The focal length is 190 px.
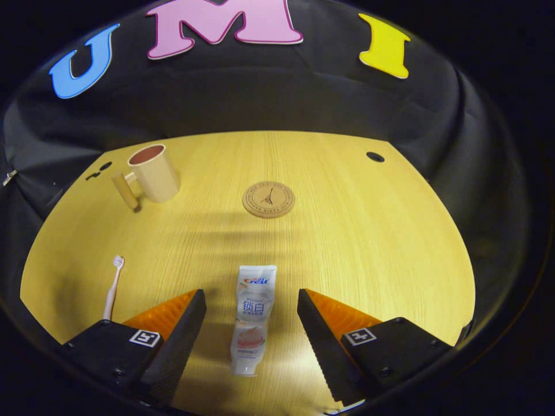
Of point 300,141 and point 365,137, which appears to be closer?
point 300,141

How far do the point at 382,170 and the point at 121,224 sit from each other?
0.604 metres

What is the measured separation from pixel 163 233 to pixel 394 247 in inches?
14.83

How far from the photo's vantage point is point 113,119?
35.0 centimetres

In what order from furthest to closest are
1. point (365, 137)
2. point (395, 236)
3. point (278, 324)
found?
point (365, 137) > point (395, 236) > point (278, 324)

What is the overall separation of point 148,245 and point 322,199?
308mm

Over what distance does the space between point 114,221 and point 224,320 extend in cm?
29.4

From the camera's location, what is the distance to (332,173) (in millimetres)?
399

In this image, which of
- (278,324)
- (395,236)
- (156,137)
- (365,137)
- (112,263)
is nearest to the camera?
(278,324)

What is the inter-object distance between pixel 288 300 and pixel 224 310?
0.078 meters

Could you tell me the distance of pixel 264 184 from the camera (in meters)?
0.352

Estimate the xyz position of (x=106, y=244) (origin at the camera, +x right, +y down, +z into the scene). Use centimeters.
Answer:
(-29.4, 7.2, 21.7)

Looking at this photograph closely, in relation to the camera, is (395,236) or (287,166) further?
(287,166)

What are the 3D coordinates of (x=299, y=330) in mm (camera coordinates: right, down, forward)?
(32, 156, 168)

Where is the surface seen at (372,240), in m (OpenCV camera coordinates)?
(0.154, 0.057, 0.268)

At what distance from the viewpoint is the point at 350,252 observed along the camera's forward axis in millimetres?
250

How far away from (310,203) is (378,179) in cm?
20.7

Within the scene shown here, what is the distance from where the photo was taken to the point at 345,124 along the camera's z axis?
49.5 cm

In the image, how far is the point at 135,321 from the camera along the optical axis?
6.8 cm

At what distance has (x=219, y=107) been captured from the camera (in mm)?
426

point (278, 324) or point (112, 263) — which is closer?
point (278, 324)

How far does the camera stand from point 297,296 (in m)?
0.201

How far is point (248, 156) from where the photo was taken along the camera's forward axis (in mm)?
429
